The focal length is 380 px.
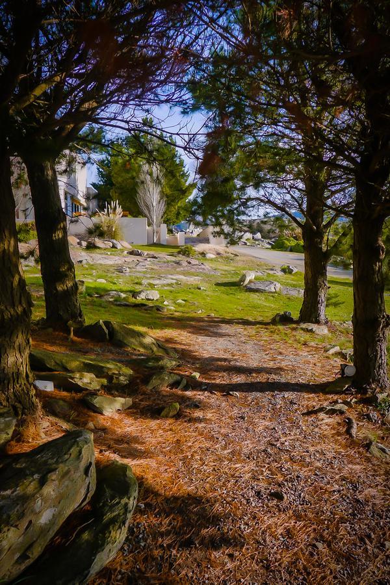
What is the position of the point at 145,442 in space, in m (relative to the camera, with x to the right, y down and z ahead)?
(-0.38, 1.15, 2.93)

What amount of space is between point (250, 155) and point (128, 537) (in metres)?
4.19

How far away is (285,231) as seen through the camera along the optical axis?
8453 millimetres

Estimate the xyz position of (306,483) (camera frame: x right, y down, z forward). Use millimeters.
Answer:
(771, 1319, 2631)

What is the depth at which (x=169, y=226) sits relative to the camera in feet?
114

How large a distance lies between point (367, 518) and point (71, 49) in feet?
12.3

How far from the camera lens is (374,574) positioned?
1961 mm

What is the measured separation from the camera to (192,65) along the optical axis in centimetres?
331

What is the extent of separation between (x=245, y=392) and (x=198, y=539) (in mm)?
2129

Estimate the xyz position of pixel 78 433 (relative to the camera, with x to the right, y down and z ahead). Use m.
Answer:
(-0.69, 0.83, 2.24)

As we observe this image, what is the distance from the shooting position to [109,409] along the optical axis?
325cm

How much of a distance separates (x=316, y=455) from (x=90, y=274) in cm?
1021

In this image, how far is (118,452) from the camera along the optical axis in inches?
106

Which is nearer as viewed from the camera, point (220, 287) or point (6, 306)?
point (6, 306)

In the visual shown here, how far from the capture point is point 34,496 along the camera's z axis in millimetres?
1812

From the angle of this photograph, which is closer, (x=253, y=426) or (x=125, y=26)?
(x=125, y=26)

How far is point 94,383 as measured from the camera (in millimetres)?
3535

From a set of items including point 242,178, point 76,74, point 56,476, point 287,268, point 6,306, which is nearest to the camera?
point 56,476

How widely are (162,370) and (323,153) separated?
10.1 feet

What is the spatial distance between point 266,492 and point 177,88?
374 centimetres

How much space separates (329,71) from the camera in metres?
3.27

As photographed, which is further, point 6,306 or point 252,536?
point 6,306

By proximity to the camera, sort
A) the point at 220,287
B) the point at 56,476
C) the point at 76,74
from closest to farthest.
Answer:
1. the point at 56,476
2. the point at 76,74
3. the point at 220,287
